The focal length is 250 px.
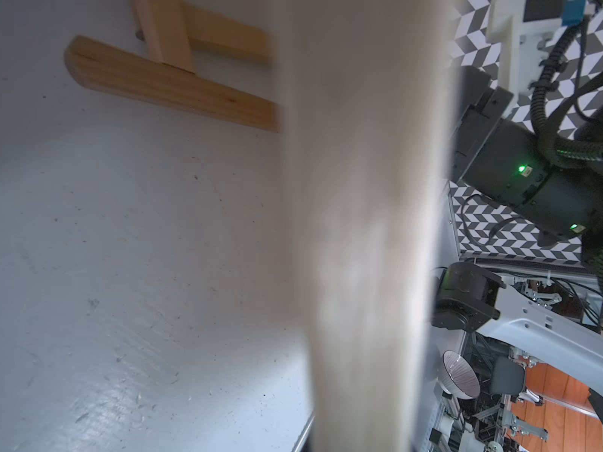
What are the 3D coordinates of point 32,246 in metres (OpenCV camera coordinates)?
(-0.139, 0.010, 0.149)

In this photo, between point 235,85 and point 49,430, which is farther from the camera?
point 235,85

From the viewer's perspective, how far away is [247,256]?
0.240 meters

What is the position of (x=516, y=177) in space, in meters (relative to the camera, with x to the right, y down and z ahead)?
(0.175, -0.037, 0.188)

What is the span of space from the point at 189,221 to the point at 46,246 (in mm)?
75

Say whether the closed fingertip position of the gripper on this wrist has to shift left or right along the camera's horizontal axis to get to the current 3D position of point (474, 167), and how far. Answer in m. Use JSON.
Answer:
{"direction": "right", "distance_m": 0.136}

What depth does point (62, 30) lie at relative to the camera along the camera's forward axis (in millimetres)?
153

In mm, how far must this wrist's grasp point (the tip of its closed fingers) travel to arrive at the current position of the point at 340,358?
9

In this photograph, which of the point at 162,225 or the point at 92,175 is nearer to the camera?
the point at 92,175

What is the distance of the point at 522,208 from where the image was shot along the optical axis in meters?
0.195

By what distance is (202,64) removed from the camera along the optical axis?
0.679 feet

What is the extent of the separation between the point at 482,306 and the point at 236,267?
294mm

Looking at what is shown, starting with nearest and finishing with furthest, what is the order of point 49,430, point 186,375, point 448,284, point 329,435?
point 329,435 < point 49,430 < point 186,375 < point 448,284

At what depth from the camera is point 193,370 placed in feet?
0.690

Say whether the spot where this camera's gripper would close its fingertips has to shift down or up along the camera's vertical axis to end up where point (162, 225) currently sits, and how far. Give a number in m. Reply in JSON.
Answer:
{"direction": "up", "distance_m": 0.053}

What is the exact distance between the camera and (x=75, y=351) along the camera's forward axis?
162 mm

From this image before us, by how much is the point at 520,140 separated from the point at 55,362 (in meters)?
0.339

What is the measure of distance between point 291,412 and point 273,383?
5.4 centimetres

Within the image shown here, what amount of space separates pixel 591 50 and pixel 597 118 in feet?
1.141

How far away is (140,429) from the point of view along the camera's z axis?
186 millimetres

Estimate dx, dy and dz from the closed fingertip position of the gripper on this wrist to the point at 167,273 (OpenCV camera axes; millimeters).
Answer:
(-106, -21, 102)

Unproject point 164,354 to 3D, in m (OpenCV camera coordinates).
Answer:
(-0.099, 0.089, 0.195)

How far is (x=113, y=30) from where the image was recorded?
0.168 m

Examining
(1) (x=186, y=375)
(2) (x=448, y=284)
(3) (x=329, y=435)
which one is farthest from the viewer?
(2) (x=448, y=284)

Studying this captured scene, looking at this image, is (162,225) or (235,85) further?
(235,85)

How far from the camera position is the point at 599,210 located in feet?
0.553

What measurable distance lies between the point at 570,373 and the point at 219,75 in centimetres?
48.6
